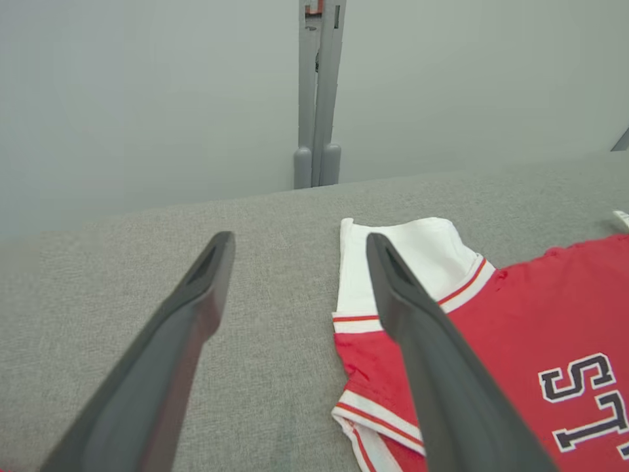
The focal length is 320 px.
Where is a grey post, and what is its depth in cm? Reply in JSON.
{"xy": [318, 98], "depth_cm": 62.5}
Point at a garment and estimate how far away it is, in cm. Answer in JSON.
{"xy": [560, 314], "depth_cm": 26.6}
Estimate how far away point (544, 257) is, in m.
0.297
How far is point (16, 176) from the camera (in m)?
0.585
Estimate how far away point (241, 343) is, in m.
0.258
